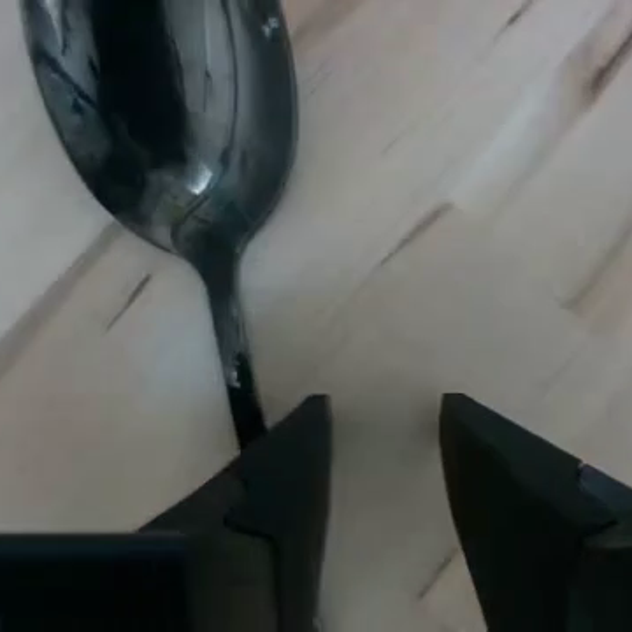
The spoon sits 7.1 centimeters from the gripper's fingertips.
